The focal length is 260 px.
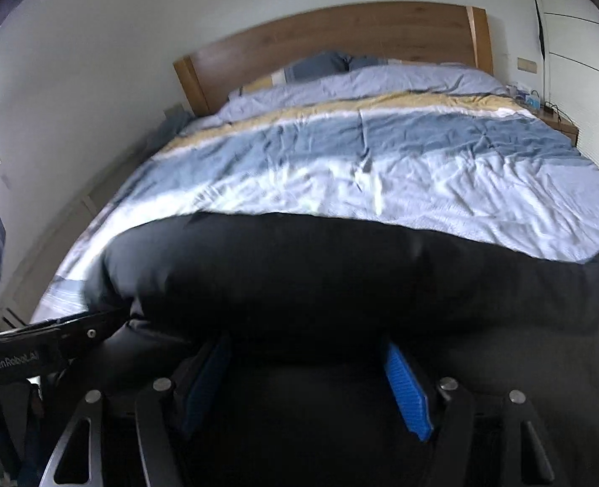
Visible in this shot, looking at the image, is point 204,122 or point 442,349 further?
point 204,122

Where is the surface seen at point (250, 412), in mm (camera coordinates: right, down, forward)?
(-21, 72, 93)

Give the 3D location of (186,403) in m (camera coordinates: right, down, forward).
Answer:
(-0.035, 0.047, 0.062)

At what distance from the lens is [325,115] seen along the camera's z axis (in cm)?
81.8

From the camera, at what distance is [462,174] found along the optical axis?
39.2 centimetres

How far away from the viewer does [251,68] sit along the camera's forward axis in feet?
4.016

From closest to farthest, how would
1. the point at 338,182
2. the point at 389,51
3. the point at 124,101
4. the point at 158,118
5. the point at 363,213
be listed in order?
the point at 363,213 → the point at 338,182 → the point at 389,51 → the point at 124,101 → the point at 158,118

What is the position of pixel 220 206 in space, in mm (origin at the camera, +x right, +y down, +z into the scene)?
(-163, -79, 517)

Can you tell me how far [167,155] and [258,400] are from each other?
1.174 m

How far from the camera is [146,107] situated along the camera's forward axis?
1459 millimetres

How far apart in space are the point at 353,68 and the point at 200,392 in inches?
56.23

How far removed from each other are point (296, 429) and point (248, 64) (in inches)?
63.26

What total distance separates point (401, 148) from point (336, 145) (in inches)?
6.18

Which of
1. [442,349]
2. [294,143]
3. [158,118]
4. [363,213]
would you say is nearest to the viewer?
[442,349]

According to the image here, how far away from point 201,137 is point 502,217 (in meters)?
1.155

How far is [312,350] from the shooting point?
0.360 feet

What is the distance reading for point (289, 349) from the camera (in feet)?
0.362

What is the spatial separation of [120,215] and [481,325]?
0.909 m

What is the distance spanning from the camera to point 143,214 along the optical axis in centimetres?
62.5

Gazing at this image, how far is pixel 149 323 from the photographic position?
4.34 inches

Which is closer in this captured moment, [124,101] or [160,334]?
[160,334]

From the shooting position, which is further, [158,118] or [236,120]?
[158,118]

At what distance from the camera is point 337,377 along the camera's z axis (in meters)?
0.106
